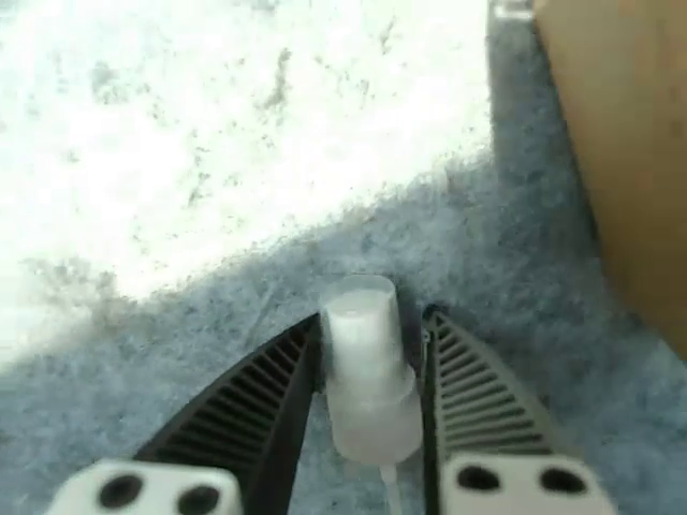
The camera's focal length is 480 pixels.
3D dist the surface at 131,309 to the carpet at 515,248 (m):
0.084
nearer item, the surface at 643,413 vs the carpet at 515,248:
carpet at 515,248
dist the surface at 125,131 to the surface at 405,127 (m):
0.051
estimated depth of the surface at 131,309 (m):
0.108
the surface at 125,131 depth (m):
0.089
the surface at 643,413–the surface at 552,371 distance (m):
0.029
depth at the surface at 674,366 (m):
0.113
